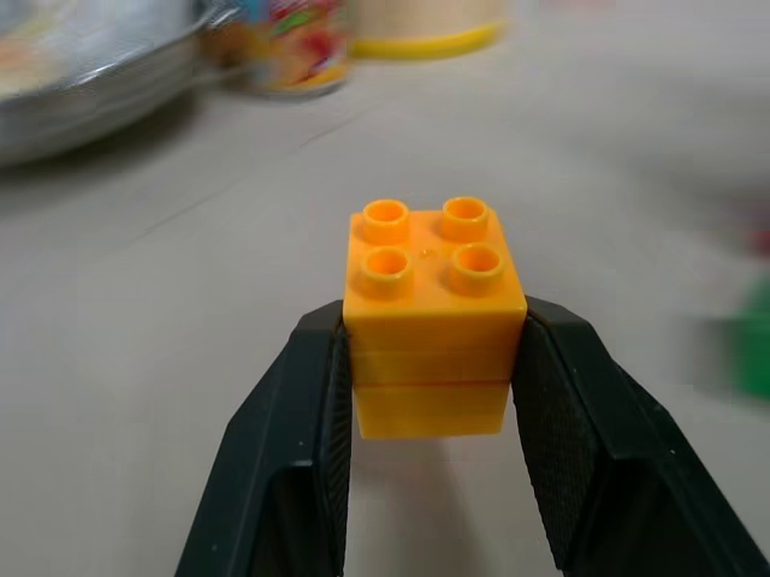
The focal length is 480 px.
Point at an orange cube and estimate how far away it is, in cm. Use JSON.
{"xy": [433, 315], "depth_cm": 8.2}
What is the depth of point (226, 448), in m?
0.06
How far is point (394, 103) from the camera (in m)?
0.29
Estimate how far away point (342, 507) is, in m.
0.07
